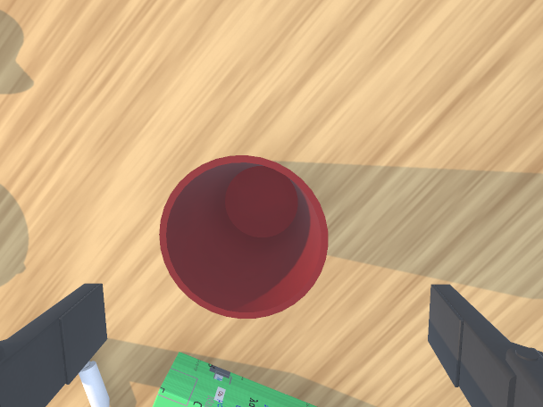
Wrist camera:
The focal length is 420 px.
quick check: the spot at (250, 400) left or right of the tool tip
left
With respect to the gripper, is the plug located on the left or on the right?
left
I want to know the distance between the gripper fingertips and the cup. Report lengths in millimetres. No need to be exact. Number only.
116
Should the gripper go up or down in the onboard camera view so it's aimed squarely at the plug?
down
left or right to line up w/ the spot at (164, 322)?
left
